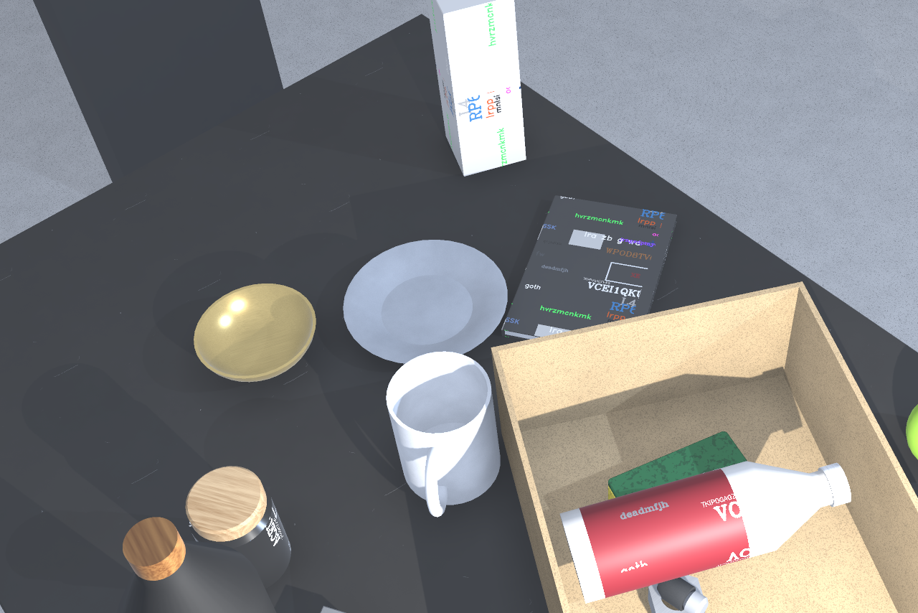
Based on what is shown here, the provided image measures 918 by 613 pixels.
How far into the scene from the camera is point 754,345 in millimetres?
1000

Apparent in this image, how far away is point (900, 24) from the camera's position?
285.1 cm

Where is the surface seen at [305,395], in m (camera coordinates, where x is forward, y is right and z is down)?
(1.082, -0.142, 0.082)

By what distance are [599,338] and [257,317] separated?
363mm

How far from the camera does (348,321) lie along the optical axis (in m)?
1.11

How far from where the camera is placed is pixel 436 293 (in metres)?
1.14

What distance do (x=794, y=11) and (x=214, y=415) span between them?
7.520 ft

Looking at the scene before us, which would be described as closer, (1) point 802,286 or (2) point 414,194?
(1) point 802,286

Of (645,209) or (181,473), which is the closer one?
(181,473)

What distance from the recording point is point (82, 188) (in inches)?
108.39

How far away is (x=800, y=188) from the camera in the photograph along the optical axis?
251.9cm

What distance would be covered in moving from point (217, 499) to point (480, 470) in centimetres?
21.5

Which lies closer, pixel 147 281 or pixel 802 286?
pixel 802 286

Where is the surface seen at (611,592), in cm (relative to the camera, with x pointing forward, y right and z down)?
(85.2, 11.1, 20.8)

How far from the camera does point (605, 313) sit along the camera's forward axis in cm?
109.8

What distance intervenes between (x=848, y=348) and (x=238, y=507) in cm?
55.5

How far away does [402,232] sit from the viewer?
120.9 cm
